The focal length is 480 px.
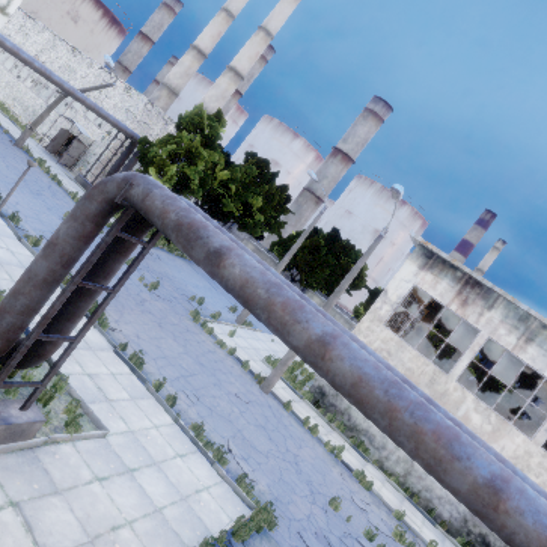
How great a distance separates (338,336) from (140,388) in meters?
9.72

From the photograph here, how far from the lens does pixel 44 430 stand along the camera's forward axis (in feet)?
32.4

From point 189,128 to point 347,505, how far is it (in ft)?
79.9

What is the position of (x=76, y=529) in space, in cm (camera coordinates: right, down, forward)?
(-325, 413, 841)

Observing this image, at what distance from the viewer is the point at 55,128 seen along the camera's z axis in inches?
1476

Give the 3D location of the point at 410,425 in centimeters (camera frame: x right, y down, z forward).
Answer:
(146, 159, 542)

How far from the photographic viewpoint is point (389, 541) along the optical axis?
17106mm

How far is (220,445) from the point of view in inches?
539

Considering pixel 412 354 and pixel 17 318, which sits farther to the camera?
pixel 412 354

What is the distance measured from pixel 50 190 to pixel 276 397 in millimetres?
16825

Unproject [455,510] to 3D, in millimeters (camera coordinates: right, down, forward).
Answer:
(7912, 10116, 22475)

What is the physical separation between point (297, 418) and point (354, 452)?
369 centimetres

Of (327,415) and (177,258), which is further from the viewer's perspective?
(177,258)

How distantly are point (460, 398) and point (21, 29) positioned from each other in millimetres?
46238

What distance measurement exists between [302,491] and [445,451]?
11578mm

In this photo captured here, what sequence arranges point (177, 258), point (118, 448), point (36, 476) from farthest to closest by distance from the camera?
1. point (177, 258)
2. point (118, 448)
3. point (36, 476)

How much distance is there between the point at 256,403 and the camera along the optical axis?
1990 centimetres

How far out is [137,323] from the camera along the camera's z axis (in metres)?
18.4

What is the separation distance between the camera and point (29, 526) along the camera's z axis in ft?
25.6

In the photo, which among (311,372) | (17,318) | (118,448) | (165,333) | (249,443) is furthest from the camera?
(311,372)

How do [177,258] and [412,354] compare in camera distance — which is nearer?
[412,354]

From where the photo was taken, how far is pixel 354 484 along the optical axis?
1964cm

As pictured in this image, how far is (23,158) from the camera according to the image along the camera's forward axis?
94.5 ft
